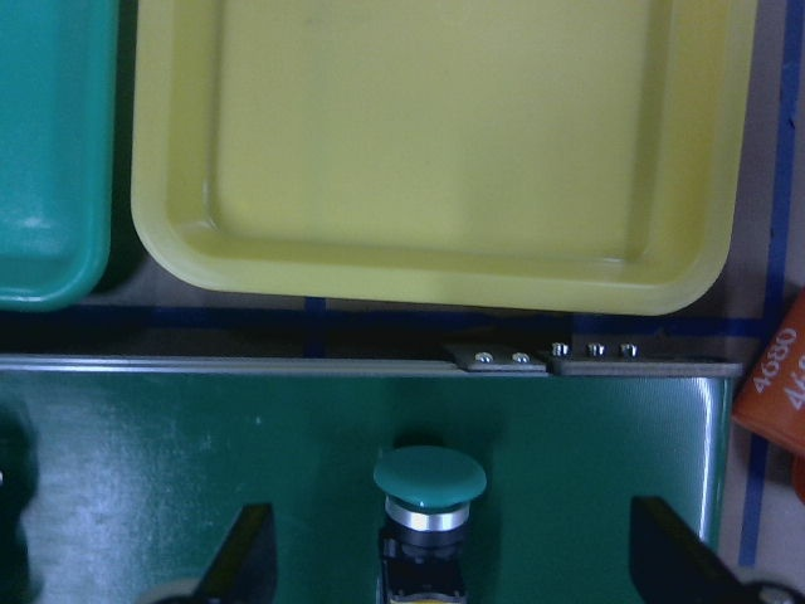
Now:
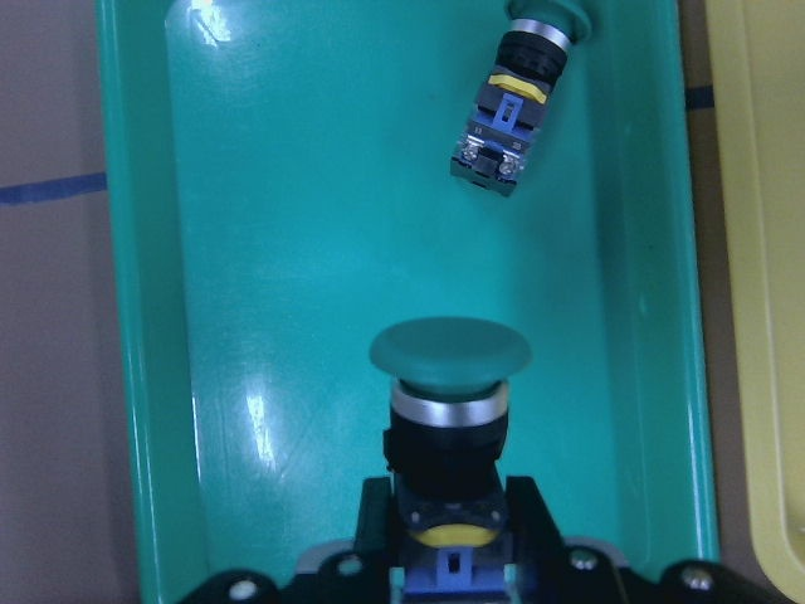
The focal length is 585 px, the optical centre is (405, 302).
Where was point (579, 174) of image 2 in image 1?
out of view
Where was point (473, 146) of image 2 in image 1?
out of view
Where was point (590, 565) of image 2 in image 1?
on the gripper
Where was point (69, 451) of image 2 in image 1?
out of view
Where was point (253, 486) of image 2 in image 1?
out of view
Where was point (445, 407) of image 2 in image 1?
moved
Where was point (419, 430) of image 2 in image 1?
moved
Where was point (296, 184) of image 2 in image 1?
out of view
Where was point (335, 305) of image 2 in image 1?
out of view
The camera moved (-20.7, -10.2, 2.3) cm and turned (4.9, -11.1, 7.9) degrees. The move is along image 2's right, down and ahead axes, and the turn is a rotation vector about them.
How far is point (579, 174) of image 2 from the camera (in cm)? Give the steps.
Match in image 1: out of view, so can't triangulate
Depth ≈ 26.6 cm
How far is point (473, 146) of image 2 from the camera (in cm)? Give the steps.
Match in image 1: out of view, so can't triangulate
Depth ≈ 24.0 cm
